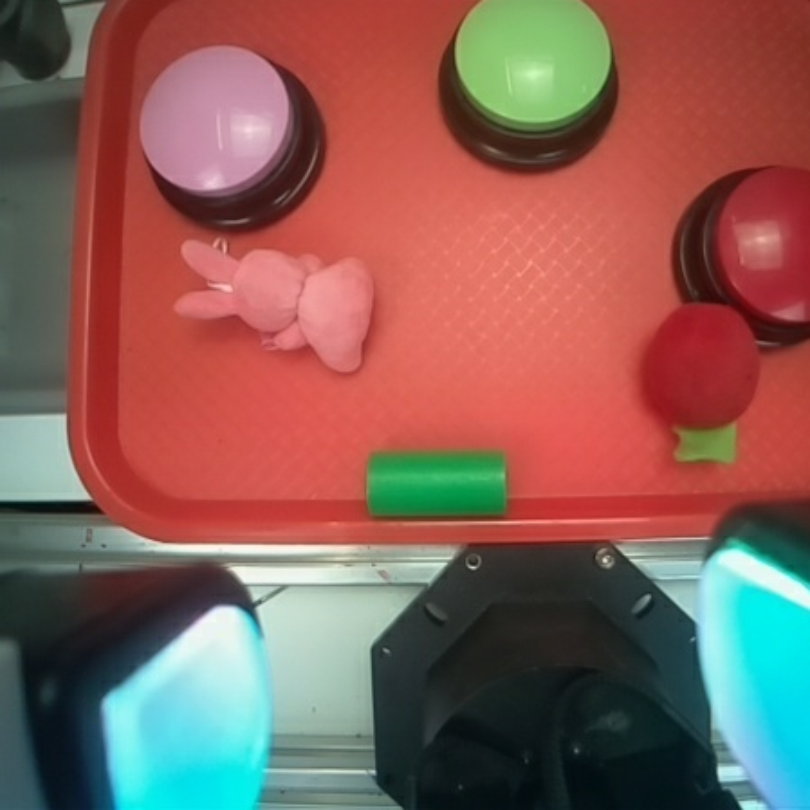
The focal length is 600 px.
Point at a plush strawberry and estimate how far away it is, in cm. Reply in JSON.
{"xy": [700, 363], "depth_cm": 24.9}
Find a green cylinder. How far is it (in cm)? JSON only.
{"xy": [435, 482], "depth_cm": 25.6}
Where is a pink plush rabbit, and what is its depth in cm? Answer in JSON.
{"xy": [287, 300], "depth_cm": 26.2}
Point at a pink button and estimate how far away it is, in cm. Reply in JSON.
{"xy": [217, 123], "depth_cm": 25.7}
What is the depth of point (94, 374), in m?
0.271
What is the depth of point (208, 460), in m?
0.280
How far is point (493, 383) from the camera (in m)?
0.286
